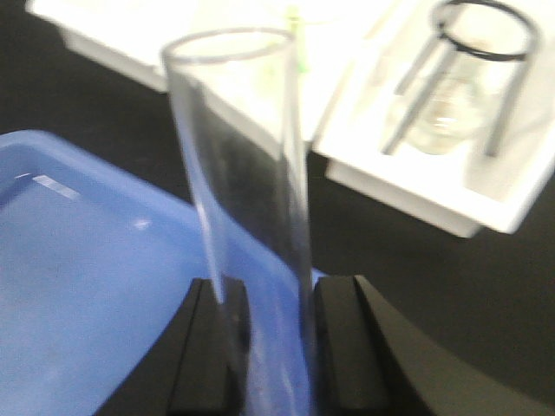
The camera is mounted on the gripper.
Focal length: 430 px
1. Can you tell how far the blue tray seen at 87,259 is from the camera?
Approx. 33.3 cm
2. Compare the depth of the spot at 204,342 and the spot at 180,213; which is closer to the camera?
The spot at 204,342
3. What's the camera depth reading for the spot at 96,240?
Approx. 34.3 cm
